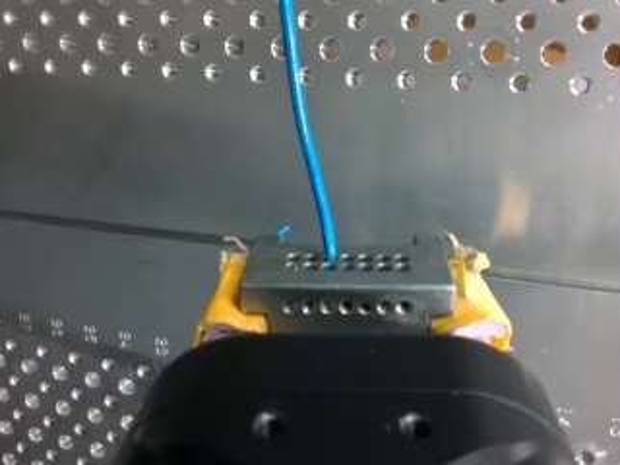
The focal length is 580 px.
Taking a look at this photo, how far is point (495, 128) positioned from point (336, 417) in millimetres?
160

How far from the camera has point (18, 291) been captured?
30.2 cm

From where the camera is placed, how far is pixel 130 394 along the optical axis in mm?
291

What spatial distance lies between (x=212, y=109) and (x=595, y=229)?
0.157 m

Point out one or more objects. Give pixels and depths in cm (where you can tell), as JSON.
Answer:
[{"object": "connector", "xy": [343, 285], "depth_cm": 11.4}, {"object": "blue cable", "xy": [305, 126]}]

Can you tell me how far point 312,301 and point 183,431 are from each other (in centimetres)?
4.7

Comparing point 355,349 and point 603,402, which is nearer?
point 355,349

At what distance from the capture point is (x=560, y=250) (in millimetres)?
208

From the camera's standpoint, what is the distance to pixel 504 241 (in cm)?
21.4

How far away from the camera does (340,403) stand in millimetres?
76

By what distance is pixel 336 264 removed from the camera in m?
0.121

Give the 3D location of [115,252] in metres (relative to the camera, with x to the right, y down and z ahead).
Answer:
(-0.090, 0.010, 0.277)

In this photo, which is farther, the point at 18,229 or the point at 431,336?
the point at 18,229

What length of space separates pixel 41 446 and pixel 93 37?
21.5 cm

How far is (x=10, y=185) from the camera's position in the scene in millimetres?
290

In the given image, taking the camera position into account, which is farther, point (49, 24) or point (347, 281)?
point (49, 24)

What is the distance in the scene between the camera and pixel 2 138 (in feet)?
0.934

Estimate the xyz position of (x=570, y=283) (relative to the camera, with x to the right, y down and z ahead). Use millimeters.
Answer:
(96, 19, 209)
